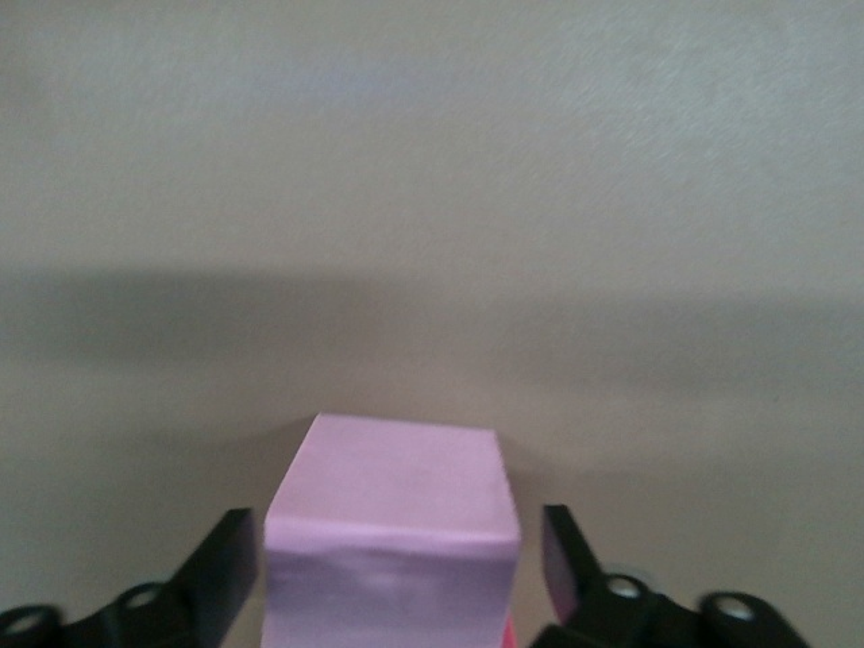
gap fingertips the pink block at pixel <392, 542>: 43 millimeters
